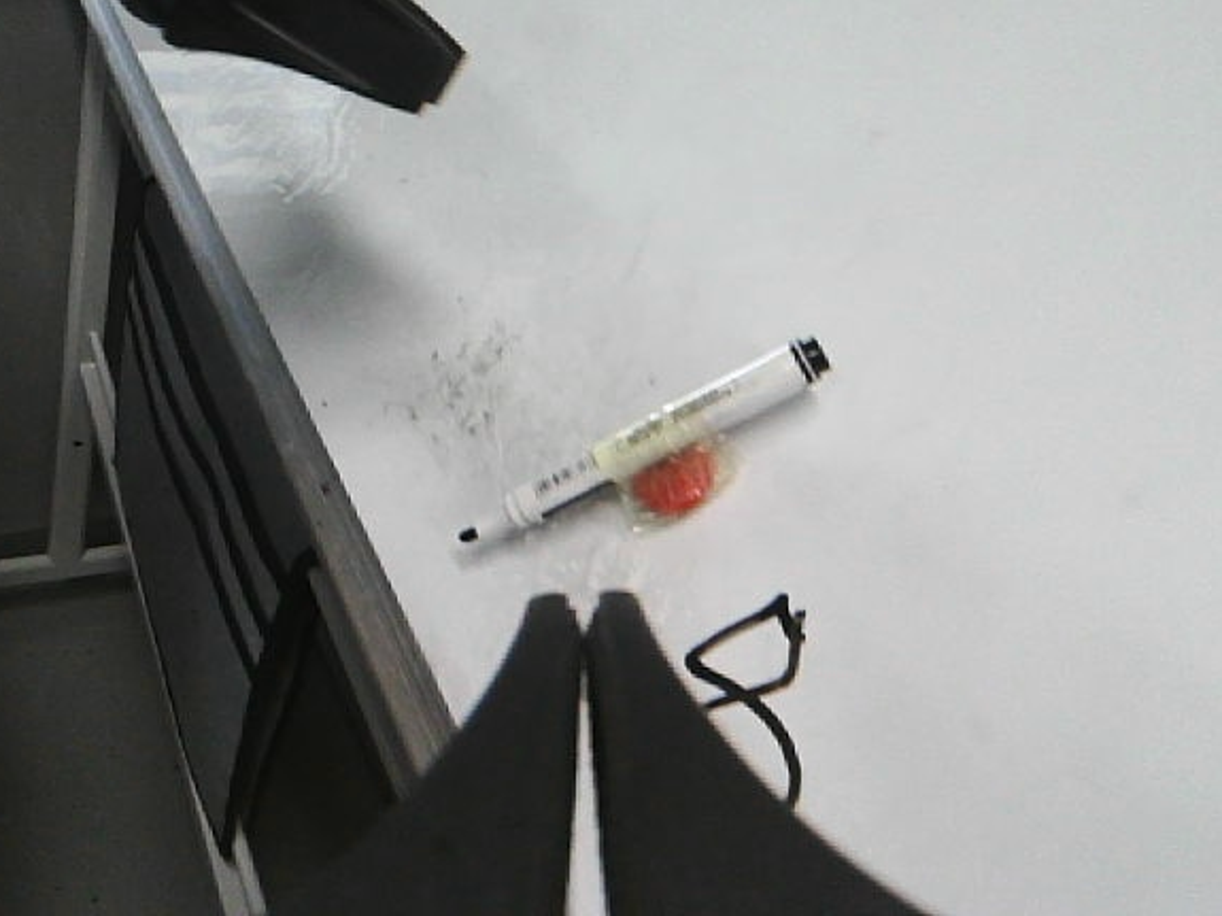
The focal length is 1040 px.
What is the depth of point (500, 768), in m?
0.079
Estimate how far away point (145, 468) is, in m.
0.782
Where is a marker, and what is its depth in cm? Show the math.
Pixel: (778, 375)
Endpoints: (457, 537), (823, 353)
Apparent span = √((823 − 457)² + (537 − 353)²) = 410 px
True span ≈ 13.9 cm
Depth = focal length × true span / apparent span = 1040 × 13.9 / 410 = 35.3 cm
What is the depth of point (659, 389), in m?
0.374
